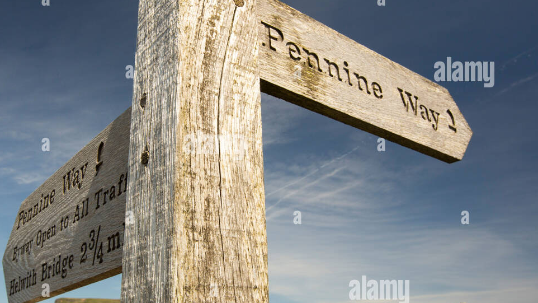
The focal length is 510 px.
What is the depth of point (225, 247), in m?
0.671
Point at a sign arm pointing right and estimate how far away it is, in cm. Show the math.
Position in the image: (354, 83)
Opposite edges: (258, 31), (467, 143)
Span in the image = sqrt((467 - 258)**2 + (143 - 31)**2) = 237 px
True span ~ 48.0 cm
Depth = focal length * true span / span in the image = 510 * 48.0 / 237 = 103.3 cm
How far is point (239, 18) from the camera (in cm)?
78.7
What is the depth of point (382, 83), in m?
1.094
